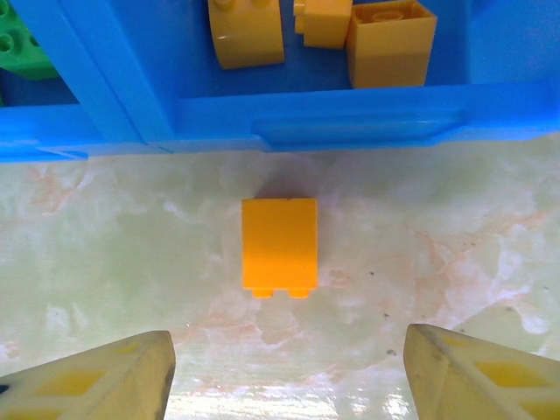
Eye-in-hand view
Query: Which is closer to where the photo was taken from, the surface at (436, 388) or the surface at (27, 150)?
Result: surface at (436, 388)
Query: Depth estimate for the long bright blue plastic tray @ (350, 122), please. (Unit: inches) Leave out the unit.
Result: 4.6
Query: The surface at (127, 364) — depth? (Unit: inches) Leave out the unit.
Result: 2.8
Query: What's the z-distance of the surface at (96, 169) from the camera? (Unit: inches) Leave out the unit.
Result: 7.1
